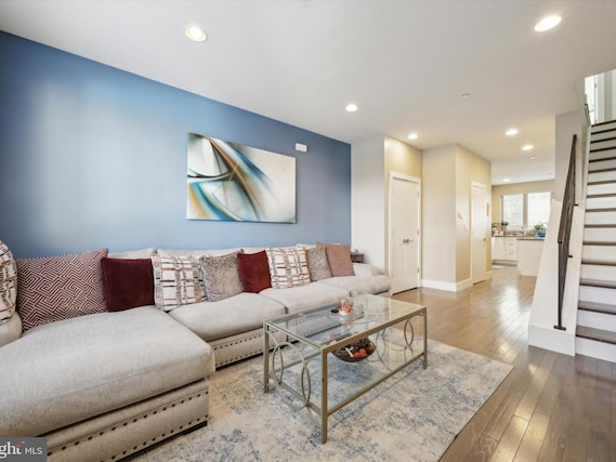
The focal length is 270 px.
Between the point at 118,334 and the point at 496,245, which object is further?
the point at 496,245

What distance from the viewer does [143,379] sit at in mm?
1323

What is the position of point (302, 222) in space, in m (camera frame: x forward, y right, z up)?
(4.01, -0.07, 0.13)

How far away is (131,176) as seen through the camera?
8.72 feet

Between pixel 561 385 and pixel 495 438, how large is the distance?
0.91 m

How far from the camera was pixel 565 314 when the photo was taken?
2.37 metres

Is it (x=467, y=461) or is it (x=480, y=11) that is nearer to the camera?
(x=467, y=461)

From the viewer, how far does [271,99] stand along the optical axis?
10.3 feet

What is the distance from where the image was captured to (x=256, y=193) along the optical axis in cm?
347

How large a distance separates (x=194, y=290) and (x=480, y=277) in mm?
5523

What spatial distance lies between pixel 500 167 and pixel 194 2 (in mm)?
7349

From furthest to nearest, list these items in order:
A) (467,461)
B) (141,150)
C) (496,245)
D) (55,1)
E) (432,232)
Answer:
(496,245), (432,232), (141,150), (55,1), (467,461)

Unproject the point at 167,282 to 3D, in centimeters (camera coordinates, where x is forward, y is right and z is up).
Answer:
(231, -117, -44)

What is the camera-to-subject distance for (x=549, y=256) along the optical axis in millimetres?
2618

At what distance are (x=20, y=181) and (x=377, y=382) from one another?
3074 millimetres

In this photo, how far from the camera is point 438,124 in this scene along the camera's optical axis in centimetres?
382

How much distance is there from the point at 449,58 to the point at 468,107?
1186mm

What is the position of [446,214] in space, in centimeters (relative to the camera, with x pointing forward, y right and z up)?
(477, 252, 30)

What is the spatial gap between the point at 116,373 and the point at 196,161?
2.28m

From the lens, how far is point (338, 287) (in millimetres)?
3102

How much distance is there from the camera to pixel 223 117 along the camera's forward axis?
325 centimetres

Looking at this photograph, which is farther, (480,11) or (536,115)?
(536,115)

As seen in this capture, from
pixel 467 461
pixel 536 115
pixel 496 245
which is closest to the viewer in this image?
pixel 467 461
